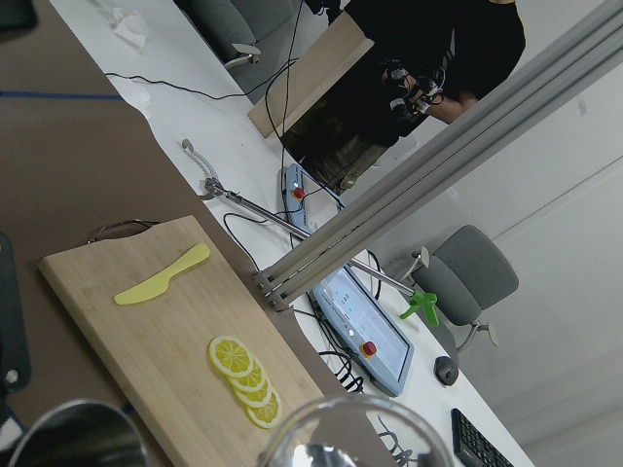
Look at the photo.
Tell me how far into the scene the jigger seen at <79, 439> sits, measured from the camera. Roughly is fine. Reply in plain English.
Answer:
About 16 cm.
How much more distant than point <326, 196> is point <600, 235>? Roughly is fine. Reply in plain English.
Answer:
93 cm.
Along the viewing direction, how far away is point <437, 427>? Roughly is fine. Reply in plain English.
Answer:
Roughly 106 cm.
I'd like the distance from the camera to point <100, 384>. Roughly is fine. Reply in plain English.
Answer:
That's 43 cm.
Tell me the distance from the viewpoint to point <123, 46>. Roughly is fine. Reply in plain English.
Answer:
Somewhere near 104 cm.
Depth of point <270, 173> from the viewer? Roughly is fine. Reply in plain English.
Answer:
Looks like 120 cm.
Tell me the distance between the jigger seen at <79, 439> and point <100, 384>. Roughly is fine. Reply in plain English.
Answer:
~30 cm
